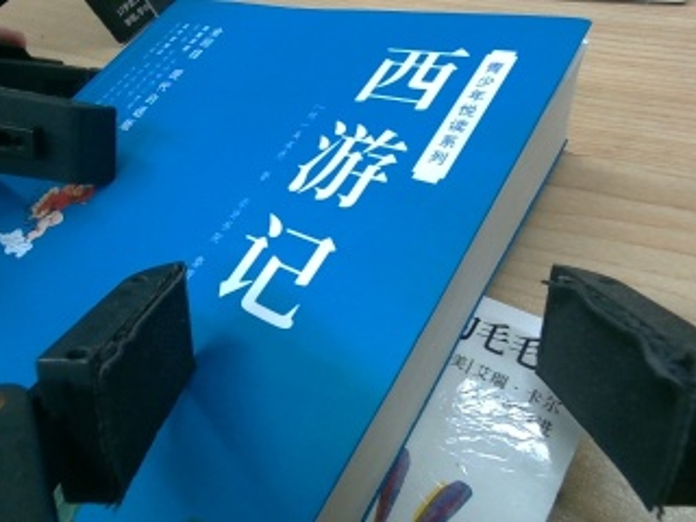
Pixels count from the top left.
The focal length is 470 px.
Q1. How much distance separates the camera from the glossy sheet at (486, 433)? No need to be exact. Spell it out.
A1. eleven centimetres

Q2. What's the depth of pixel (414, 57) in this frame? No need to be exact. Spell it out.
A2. thirteen centimetres

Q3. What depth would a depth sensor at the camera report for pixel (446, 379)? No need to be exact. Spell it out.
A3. twelve centimetres

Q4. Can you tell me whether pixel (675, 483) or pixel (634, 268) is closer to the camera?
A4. pixel (675, 483)

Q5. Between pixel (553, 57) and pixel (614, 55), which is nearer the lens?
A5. pixel (553, 57)

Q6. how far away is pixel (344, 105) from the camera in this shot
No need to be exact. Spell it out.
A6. thirteen centimetres

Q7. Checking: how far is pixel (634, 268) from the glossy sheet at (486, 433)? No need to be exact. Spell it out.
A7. six centimetres

